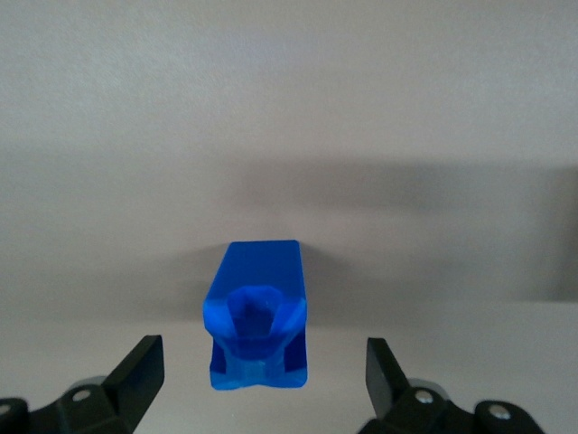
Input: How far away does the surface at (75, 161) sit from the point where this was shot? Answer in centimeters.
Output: Approximately 21.2 centimeters
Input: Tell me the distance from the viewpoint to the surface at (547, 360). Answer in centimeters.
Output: Approximately 25.8 centimeters
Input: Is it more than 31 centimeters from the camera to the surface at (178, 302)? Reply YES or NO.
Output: NO
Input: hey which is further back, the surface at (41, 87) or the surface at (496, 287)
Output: The surface at (496, 287)
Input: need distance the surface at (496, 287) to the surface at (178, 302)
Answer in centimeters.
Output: Approximately 22.1 centimeters
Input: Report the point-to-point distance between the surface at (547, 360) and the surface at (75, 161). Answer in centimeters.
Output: Approximately 35.7 centimeters
